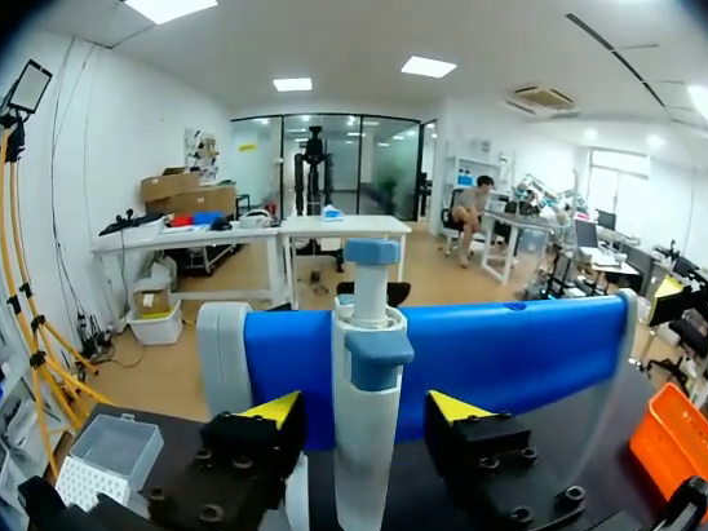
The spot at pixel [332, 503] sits 23cm from the camera.
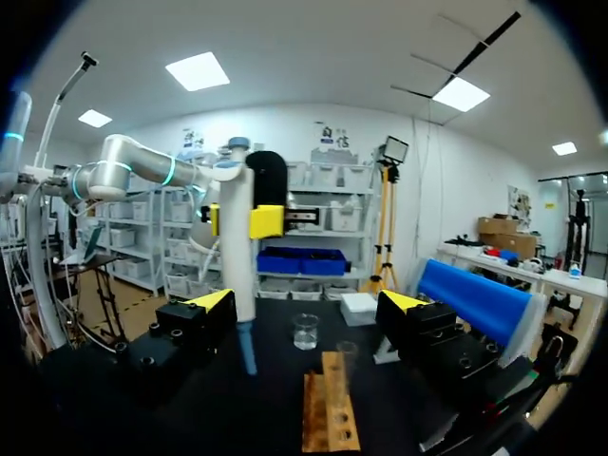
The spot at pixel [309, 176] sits 201cm from the camera.
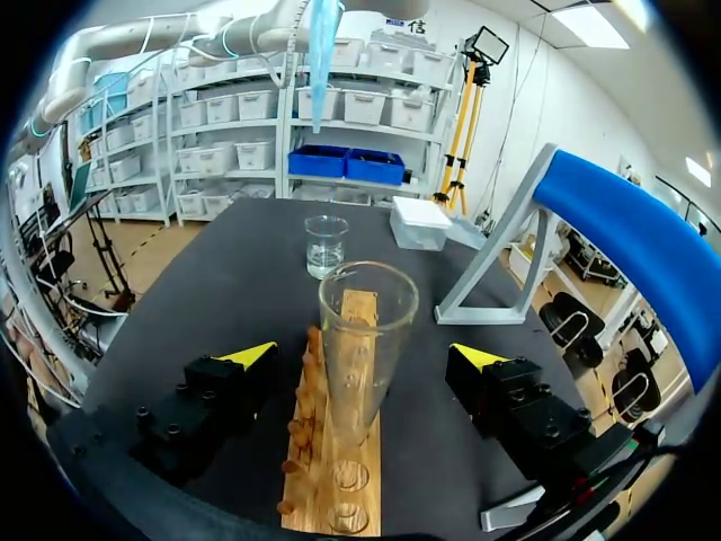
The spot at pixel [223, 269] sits 35cm from the camera.
